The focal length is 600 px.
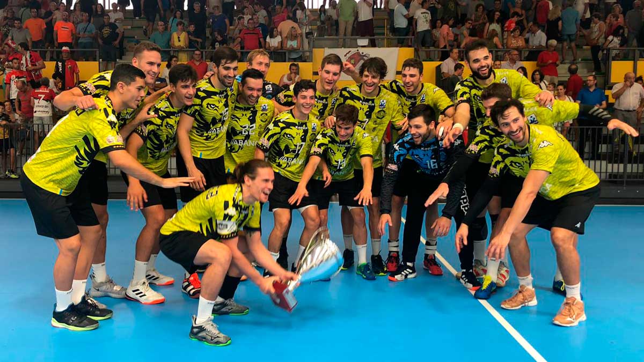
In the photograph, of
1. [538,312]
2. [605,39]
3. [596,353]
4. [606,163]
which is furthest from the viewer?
[605,39]

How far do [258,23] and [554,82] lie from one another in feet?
26.6

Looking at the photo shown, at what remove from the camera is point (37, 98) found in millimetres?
13711

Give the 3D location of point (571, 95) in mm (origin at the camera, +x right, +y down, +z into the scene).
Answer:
(6136, -2100, 14828)

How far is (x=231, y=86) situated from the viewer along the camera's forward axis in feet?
21.2

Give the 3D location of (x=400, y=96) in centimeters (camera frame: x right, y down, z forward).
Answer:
(93, -101, 719)

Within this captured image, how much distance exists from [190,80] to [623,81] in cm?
1361

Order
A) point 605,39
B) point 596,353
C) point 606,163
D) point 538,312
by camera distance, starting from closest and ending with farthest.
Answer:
1. point 596,353
2. point 538,312
3. point 606,163
4. point 605,39

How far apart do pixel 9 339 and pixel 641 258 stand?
718 cm

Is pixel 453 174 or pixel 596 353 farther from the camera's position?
pixel 453 174

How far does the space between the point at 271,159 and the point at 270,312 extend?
6.20 feet

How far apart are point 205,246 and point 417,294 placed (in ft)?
8.03

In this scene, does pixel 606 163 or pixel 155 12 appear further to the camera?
pixel 155 12

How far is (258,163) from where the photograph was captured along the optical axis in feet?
16.5

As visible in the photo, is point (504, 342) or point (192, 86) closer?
point (504, 342)

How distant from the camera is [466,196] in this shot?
6.63 m

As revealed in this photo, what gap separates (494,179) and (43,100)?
447 inches

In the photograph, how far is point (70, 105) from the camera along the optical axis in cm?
516

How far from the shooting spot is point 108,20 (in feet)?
56.7

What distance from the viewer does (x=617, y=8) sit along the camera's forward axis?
1645 centimetres

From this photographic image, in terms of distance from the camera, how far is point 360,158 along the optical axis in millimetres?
6805

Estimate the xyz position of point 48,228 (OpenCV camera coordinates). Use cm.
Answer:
(-234, 40, 514)

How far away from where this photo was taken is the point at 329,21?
1750 cm
